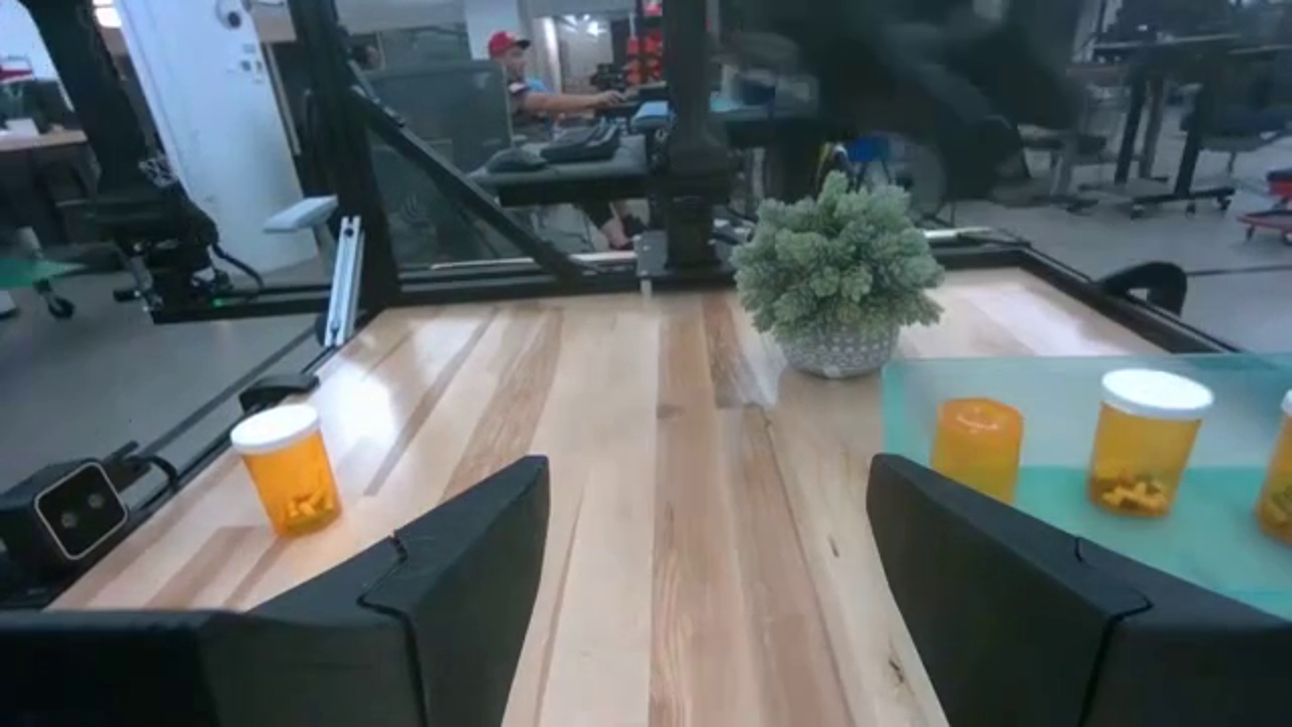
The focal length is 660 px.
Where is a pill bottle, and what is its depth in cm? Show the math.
Pixel: (1155, 404)
Edge pixels: (1138, 515), (1160, 373)
Size in pixels = sqrt((1160 - 1138)^2 + (515 - 373)^2) = 144 px
Physical size: about 7.6 cm
Depth = focal length * physical size / size in pixels = 660 * 7.6 / 144 = 34.8 cm
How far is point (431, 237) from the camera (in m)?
0.809
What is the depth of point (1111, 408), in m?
0.335
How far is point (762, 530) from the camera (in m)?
0.358
